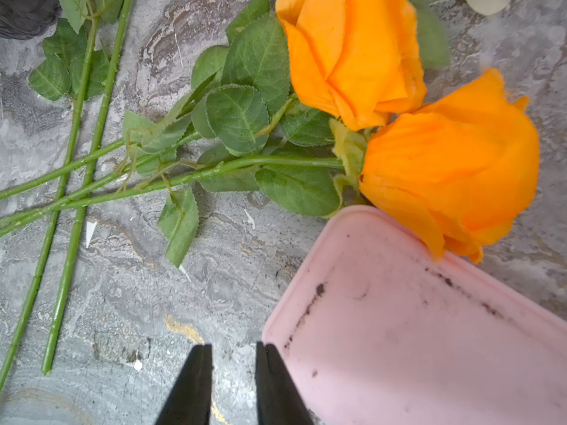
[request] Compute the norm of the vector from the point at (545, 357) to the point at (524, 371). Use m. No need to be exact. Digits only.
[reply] 0.01
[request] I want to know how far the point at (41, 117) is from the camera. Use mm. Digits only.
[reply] 231
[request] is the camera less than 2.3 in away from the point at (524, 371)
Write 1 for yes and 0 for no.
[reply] 0
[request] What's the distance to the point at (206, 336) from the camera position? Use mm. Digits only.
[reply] 191
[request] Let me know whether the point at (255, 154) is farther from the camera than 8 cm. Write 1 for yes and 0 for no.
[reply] 1
